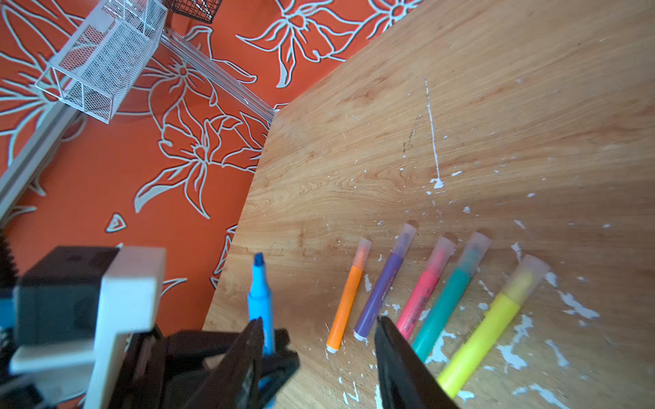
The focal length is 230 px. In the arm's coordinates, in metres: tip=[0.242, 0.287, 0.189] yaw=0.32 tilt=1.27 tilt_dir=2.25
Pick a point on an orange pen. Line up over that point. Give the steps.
Orange pen: at (347, 301)
Going straight down, the gripper lands at: (469, 352)
Gap right in the picture ≈ -0.121 m
Gap up in the picture ≈ 0.059 m
Picture right, in the arm's axes = (cos(yaw), sin(yaw)) = (cos(0.32), sin(0.32)) = (0.949, 0.315)
Picture up, in the arm's axes = (-sin(yaw), cos(yaw)) = (-0.315, 0.949)
Move = gap right · picture right + gap up · picture up = -0.121 · (0.949, 0.315) + 0.059 · (-0.315, 0.949) = (-0.133, 0.018) m
Goal = tip + move = (0.242, 0.287) + (-0.133, 0.018) = (0.109, 0.305) m
Length of the move = √((-0.133)² + 0.018²) = 0.134 m
Lined up before the move (within 0.02 m)? 0.134 ≥ 0.02, so no
